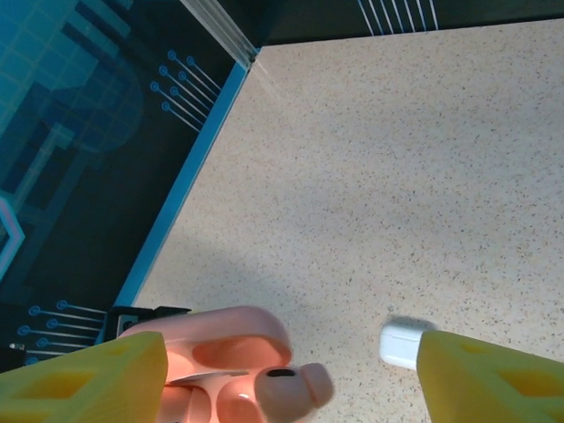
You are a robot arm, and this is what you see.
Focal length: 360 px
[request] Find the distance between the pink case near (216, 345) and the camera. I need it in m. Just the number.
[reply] 0.101
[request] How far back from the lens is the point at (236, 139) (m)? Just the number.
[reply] 0.705
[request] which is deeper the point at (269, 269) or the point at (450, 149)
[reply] point at (269, 269)
